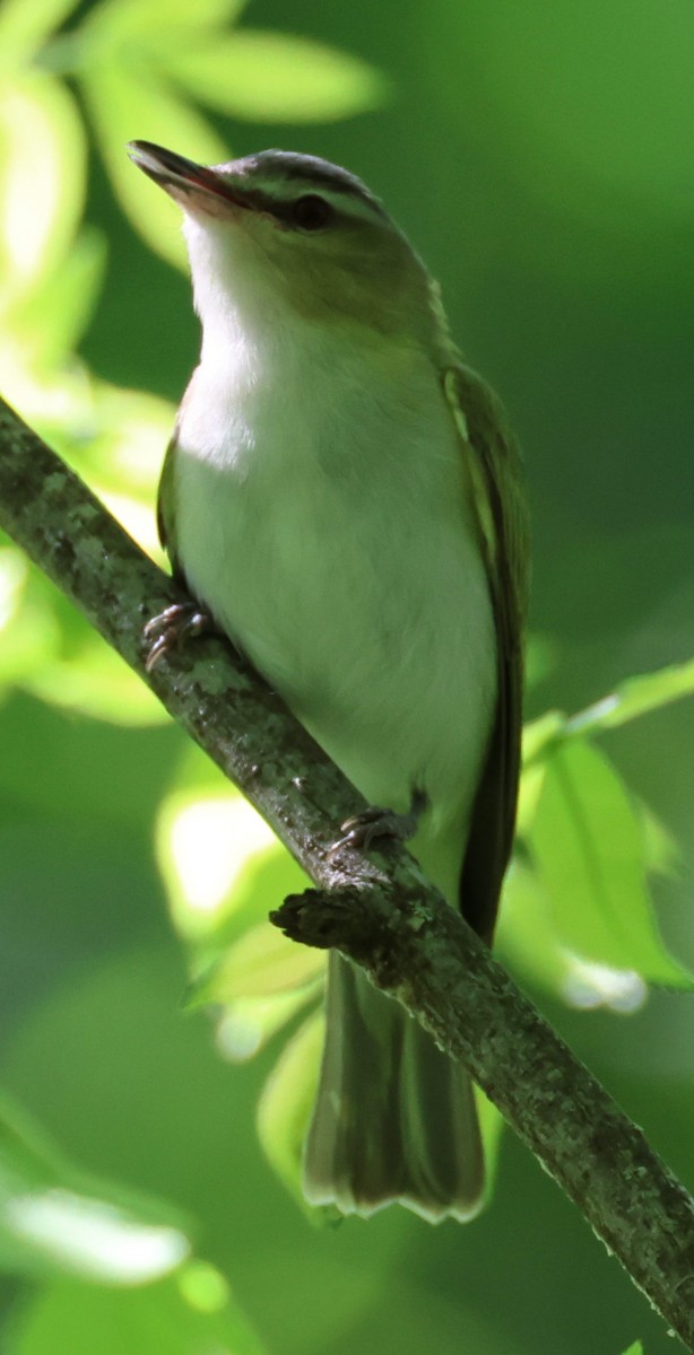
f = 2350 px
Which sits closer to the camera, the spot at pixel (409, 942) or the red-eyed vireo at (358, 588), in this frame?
the spot at pixel (409, 942)
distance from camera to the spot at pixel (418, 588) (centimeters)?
around 25.9 centimeters
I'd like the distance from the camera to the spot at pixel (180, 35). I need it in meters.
around 0.221 meters
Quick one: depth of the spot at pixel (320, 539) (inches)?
around 10.0 inches
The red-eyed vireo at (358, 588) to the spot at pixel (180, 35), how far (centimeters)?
around 6.5 centimeters
